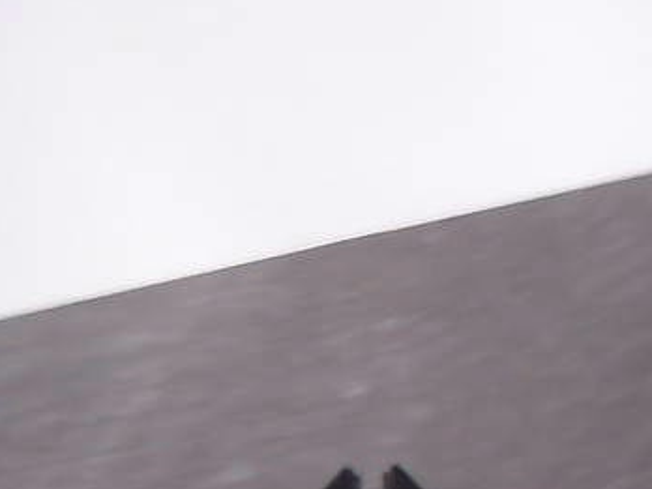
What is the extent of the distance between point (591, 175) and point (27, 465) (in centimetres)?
50.2

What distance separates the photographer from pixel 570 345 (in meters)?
0.48

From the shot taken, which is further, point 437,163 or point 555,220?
point 437,163

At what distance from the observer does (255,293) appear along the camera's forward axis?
0.71m

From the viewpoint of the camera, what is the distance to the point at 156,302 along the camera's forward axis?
75.9 centimetres

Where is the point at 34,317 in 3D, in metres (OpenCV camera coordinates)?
(-0.274, 0.070, 0.814)

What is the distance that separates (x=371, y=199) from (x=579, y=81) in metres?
0.20

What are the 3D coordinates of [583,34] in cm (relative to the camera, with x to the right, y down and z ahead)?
(21.0, -17.1, 69.3)

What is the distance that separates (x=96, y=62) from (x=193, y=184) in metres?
0.13

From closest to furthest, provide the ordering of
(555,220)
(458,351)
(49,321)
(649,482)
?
1. (649,482)
2. (458,351)
3. (555,220)
4. (49,321)

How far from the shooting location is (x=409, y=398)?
479 mm

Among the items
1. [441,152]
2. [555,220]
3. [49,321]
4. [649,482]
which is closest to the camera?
[649,482]

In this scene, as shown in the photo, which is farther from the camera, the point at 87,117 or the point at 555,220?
the point at 87,117

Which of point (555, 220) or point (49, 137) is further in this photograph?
point (49, 137)

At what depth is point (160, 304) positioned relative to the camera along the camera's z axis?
0.75 meters

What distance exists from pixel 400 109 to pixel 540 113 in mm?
119

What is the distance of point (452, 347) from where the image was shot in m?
0.52

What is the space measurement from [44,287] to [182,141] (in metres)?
0.21

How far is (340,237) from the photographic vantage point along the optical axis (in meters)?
0.78

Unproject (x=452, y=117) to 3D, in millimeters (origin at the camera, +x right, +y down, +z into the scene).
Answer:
(108, -109, 728)

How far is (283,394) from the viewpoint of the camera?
527 mm

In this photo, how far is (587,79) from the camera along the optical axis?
27.72 inches

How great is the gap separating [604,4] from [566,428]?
407 mm
